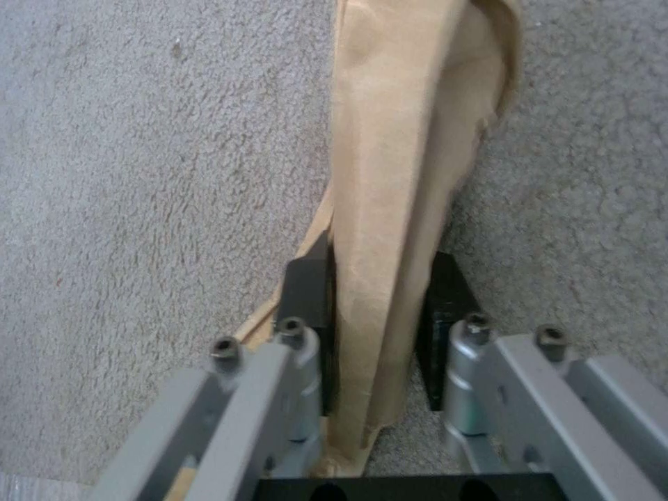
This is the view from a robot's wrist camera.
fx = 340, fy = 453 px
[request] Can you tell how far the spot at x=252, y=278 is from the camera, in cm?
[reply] 17.0 cm from the camera.
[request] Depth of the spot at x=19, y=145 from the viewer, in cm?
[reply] It's 25.6 cm away.
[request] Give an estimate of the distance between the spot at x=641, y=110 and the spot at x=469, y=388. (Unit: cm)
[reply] Close to 8.9 cm.
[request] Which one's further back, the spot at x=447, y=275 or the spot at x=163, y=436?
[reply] The spot at x=447, y=275, by depth.
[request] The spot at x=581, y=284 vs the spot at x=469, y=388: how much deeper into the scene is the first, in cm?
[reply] My estimate is 2.2 cm.
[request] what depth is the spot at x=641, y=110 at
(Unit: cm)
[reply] I'd estimate 10.7 cm.
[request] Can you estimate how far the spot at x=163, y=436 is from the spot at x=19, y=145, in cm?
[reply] I'd say 29.9 cm.
